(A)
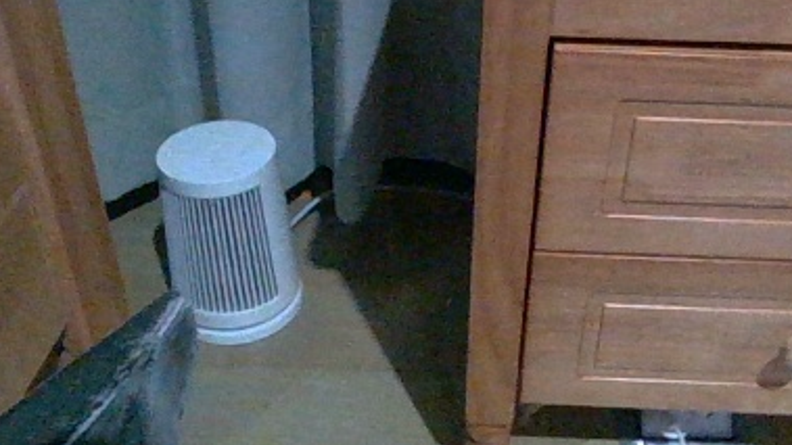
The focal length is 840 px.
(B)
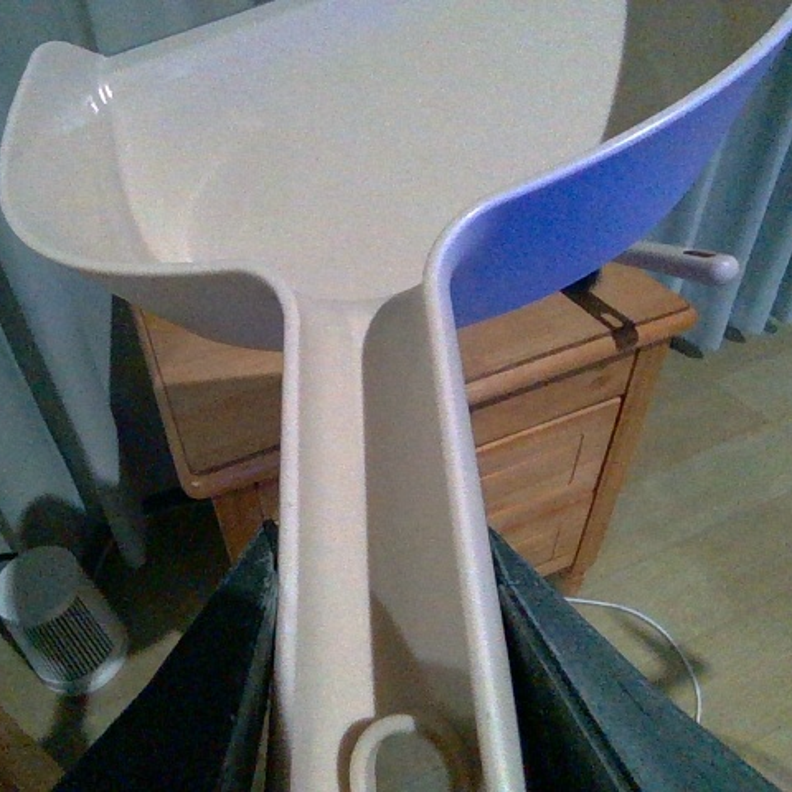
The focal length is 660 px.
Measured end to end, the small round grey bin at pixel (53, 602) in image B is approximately 0.212 meters.
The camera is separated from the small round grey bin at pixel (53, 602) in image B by 0.819 meters.
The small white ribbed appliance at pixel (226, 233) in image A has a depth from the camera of 0.787 meters.
